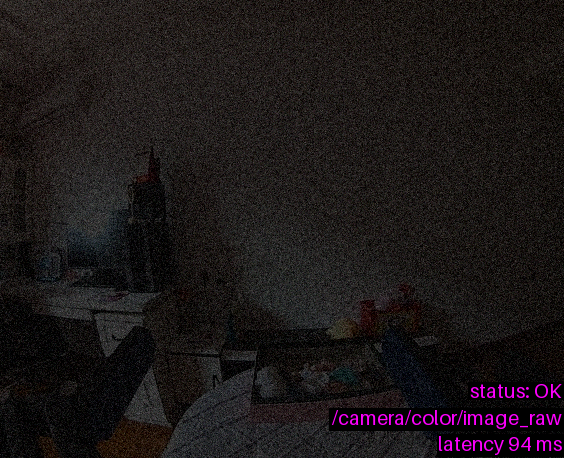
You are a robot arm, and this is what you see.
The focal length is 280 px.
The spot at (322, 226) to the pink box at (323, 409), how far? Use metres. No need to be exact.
1.2
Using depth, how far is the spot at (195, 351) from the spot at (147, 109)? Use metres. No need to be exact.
1.6
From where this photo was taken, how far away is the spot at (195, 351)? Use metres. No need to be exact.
1.2
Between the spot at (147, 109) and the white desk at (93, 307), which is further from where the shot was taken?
spot at (147, 109)
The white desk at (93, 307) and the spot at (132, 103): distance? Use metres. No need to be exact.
1.4
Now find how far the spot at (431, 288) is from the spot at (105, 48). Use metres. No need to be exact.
3.0
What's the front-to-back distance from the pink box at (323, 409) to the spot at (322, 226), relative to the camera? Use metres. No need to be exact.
1.2
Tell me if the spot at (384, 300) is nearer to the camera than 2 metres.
yes
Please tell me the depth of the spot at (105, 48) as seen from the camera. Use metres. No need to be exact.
1.5
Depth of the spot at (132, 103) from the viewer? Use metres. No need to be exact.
1.6
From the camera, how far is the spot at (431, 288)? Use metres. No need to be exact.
1.6
